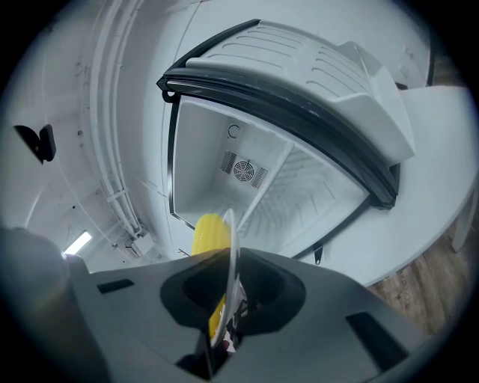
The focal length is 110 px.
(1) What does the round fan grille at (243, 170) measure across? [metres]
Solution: 0.077 meters
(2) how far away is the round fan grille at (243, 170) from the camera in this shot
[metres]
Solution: 0.427 meters
